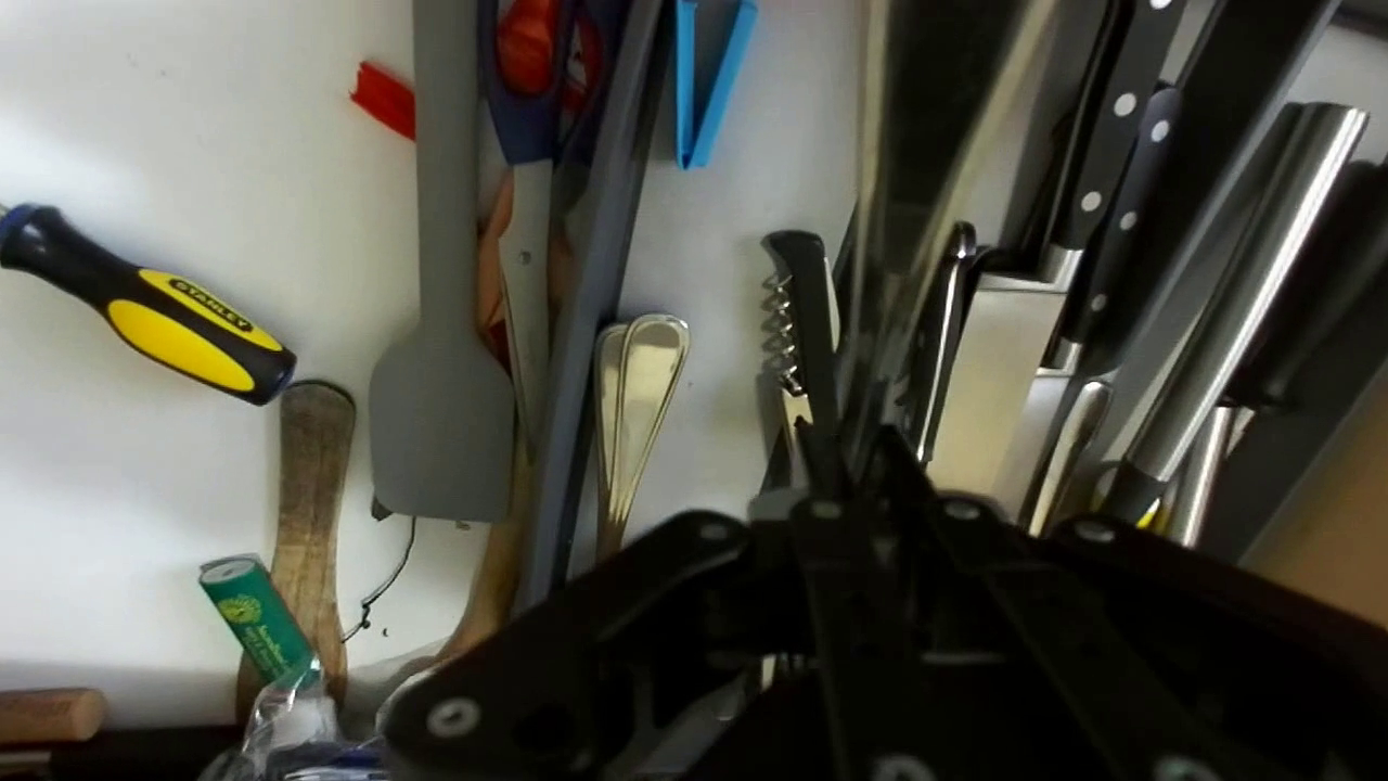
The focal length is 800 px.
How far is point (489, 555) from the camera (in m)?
0.351
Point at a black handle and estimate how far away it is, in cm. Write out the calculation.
Position in the image: (1110, 247)
Edge pixels: (1073, 342), (1174, 87)
Span in pixels = sqrt((1174 - 1073)**2 + (342 - 87)**2) = 274 px
Actual span ~ 9.9 cm
Distance from the camera = focal length * actual span / span in pixels = 800 * 9.9 / 274 = 28.9 cm
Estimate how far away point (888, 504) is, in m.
0.143
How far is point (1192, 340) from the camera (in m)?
0.328
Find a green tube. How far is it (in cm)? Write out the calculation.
Position in the image: (233, 578)
Edge pixels: (221, 558), (294, 671)
Span in pixels = sqrt((294 - 221)**2 + (671 - 558)**2) = 135 px
Actual span ~ 6.1 cm
Distance from the camera = focal length * actual span / span in pixels = 800 * 6.1 / 135 = 36.1 cm
